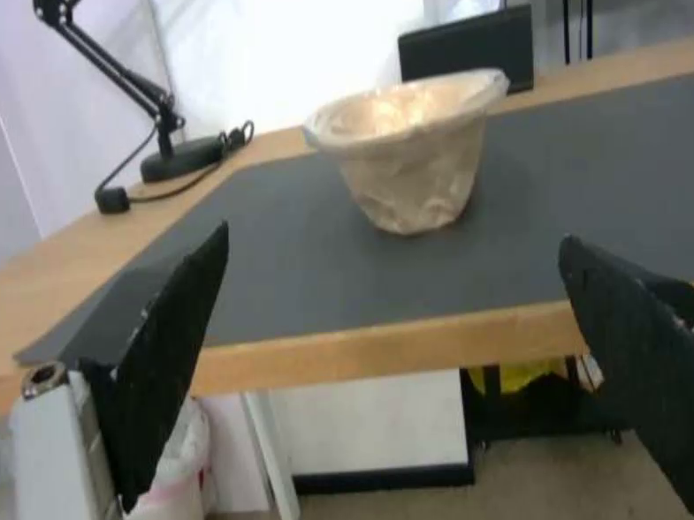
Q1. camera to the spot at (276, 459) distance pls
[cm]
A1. About 111.9 cm.

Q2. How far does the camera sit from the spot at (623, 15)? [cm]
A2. About 232.5 cm.

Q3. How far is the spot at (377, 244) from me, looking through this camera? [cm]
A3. About 33.0 cm.

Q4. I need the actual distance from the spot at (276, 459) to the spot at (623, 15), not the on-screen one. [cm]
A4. About 254.1 cm.

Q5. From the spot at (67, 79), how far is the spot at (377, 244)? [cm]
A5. About 87.8 cm.

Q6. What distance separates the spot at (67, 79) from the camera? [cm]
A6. About 90.2 cm.

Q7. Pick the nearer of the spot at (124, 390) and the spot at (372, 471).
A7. The spot at (124, 390).

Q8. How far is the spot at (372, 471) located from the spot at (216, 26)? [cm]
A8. About 91.4 cm.

